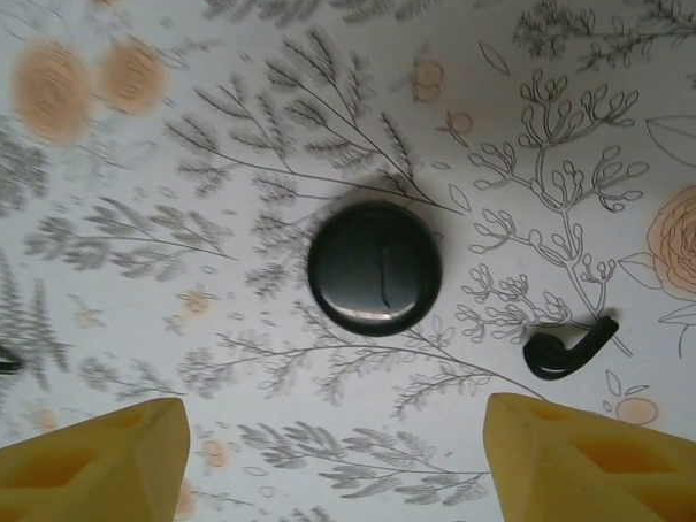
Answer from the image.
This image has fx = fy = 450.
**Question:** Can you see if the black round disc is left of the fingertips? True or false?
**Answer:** False

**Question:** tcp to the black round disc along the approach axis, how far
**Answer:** 0.067 m

